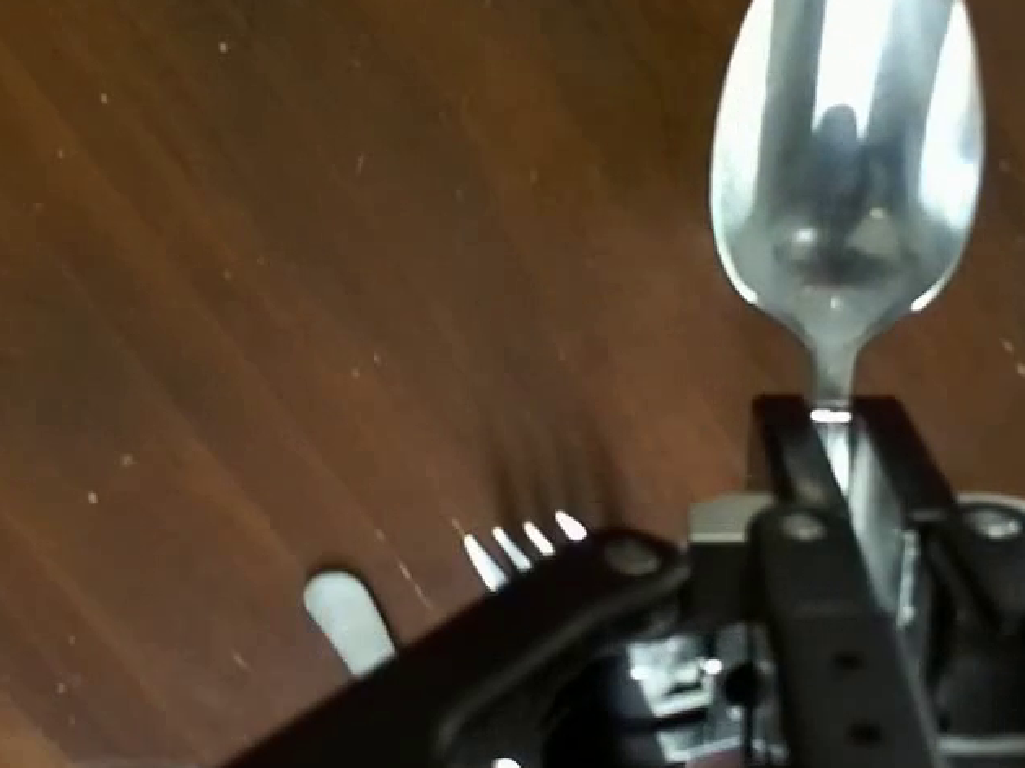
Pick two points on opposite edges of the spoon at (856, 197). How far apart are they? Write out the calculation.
Physical span ~ 3.6 cm
Edges: (712, 170), (974, 220)
Span in the image = sqrt((974 - 712)**2 + (220 - 170)**2) = 267 px
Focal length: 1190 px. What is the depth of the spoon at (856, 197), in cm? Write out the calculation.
Depth = focal length * physical span / span in the image = 1190 * 3.6 / 267 = 16.0 cm
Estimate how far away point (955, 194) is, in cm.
15.7
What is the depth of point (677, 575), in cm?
11.9
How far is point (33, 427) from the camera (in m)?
0.240
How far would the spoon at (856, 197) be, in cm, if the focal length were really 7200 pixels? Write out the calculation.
Depth = focal length * physical span / span in the image = 7200 * 3.6 / 267 = 97.1 cm
